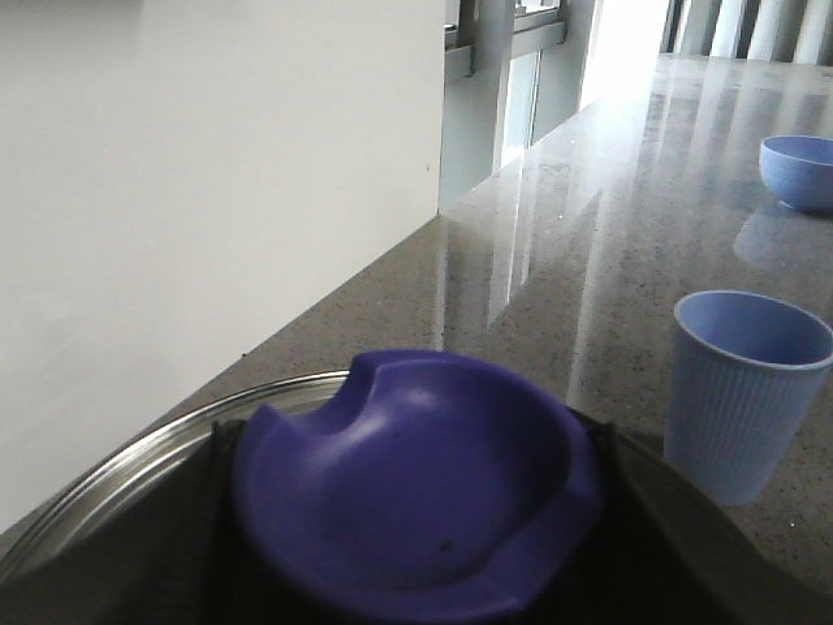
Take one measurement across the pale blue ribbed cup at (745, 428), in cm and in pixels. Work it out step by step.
True size: about 12.1 cm
Edges: (740, 503), (756, 294)
Size in pixels = sqrt((756 - 740)^2 + (503 - 294)^2) = 210 px
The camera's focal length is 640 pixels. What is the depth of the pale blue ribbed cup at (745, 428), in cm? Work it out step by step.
Depth = focal length * true size / size in pixels = 640 * 12.1 / 210 = 36.9 cm
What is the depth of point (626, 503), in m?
0.09
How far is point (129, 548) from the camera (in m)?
0.07
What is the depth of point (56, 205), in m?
0.32
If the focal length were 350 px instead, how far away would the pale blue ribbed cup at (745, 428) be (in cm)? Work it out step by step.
Depth = focal length * true size / size in pixels = 350 * 12.1 / 210 = 20.2 cm
